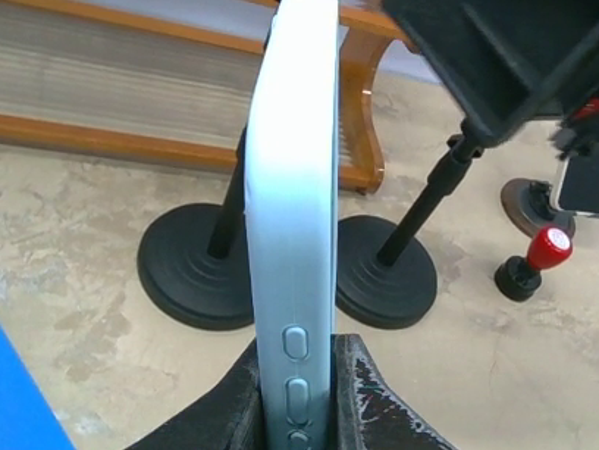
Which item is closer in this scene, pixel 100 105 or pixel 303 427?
pixel 303 427

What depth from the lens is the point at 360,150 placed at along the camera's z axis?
61.8 centimetres

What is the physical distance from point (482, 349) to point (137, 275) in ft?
0.962

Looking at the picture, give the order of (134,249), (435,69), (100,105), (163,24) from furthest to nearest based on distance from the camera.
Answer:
(163,24) > (100,105) > (134,249) > (435,69)

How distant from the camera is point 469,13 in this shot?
0.227 metres

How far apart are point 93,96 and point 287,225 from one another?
0.531 m

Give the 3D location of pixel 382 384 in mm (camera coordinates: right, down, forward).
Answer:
(15, 28, 111)

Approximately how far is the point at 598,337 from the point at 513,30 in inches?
18.47

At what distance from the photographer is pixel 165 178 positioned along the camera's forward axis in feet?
1.776

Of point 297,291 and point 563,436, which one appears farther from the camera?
point 563,436

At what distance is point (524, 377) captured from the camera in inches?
20.97

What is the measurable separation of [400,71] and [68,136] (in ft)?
1.423

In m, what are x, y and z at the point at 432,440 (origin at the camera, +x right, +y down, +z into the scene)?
(0.018, 0.029, 0.084)

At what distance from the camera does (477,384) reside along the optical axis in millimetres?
511

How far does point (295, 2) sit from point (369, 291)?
409mm

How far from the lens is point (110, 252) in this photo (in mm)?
478

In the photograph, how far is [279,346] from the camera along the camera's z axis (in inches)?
3.86

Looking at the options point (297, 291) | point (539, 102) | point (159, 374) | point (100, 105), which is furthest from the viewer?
point (100, 105)

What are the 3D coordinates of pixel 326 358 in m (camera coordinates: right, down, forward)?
(0.005, 0.021, 0.100)

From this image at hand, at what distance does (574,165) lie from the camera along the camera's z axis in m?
0.601

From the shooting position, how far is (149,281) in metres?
0.462

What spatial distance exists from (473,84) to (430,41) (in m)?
0.024
